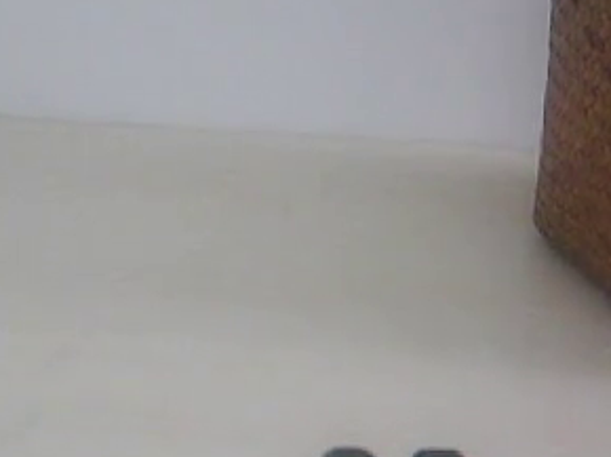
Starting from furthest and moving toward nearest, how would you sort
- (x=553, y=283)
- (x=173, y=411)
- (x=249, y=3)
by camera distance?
1. (x=249, y=3)
2. (x=553, y=283)
3. (x=173, y=411)

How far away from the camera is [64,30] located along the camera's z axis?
0.65 m

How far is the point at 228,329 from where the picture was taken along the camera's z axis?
1.635 feet

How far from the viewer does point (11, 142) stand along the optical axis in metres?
0.68

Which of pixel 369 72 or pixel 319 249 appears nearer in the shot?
pixel 319 249

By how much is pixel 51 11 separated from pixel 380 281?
0.875ft

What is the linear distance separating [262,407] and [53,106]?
30.9cm

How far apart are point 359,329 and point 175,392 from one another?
9.6 cm

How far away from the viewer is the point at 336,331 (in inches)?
19.61

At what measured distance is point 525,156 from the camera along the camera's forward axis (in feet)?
2.23

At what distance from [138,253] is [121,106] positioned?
150mm

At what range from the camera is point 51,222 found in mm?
586

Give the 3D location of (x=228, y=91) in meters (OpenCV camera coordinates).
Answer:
(-0.048, -0.086, 0.668)

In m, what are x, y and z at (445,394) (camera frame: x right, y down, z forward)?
(0.062, 0.074, 0.455)

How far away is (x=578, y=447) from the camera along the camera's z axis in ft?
1.39

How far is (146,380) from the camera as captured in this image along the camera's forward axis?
1.514 feet

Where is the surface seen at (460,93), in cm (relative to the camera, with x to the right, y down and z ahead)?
(9.9, -8.6, 66.0)

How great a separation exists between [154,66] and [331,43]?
0.363 ft

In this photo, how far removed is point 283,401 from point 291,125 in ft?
0.88

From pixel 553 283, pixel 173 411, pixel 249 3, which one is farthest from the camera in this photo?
pixel 249 3

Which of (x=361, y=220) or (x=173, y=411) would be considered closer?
(x=173, y=411)

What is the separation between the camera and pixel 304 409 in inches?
17.51
